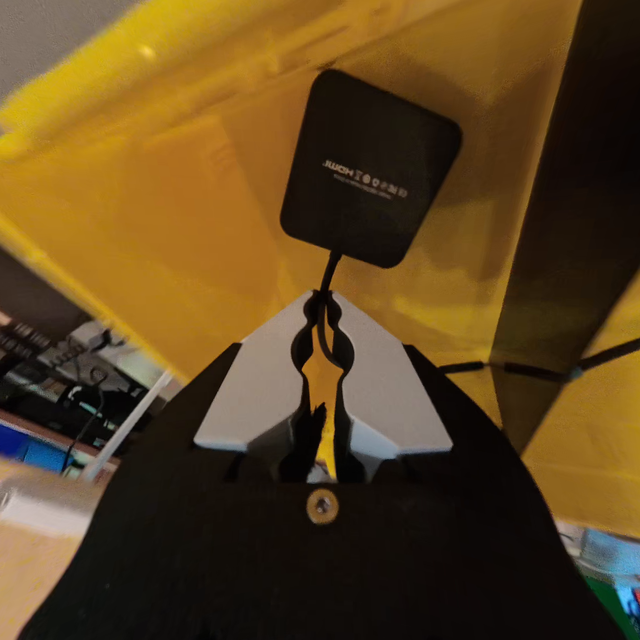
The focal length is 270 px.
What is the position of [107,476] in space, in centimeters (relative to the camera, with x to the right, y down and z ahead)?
(-132.5, 97.8, 167.5)

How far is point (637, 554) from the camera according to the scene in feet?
0.902

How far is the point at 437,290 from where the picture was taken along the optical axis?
0.173 metres

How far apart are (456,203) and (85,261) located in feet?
0.504

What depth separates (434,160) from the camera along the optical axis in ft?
0.332

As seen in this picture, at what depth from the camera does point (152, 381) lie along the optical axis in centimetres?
43.2

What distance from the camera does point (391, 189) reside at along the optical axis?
0.108m

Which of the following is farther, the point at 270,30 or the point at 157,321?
the point at 157,321

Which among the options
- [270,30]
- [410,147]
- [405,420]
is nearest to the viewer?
[270,30]

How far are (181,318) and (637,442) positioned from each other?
244 millimetres

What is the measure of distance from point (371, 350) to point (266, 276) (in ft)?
0.342

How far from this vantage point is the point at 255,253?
16.2 centimetres

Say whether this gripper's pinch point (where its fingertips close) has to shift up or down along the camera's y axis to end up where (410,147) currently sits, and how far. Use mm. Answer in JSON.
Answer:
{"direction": "up", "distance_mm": 49}

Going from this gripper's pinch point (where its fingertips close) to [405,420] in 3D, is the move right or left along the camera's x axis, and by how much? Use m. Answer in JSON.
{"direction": "right", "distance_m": 0.022}

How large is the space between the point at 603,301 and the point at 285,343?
0.094 m

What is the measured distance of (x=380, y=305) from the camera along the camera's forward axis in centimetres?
19.6

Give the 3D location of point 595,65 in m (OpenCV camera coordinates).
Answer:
(0.078, -0.073, 0.077)

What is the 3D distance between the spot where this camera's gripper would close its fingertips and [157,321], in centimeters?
8.1

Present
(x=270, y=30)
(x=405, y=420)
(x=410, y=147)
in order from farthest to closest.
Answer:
(x=410, y=147) > (x=405, y=420) > (x=270, y=30)

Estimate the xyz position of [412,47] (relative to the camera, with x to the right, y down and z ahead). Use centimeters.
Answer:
(3.3, -9.9, 9.7)

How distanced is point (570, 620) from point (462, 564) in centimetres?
1.4

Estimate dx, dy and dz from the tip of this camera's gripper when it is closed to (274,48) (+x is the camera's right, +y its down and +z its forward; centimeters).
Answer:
(-0.8, -3.2, -10.5)

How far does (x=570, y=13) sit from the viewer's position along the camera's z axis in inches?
3.29

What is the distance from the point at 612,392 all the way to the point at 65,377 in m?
3.884

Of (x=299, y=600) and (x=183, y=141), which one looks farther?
(x=183, y=141)

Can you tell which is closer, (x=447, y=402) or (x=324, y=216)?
(x=447, y=402)

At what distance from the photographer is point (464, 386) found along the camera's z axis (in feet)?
0.668
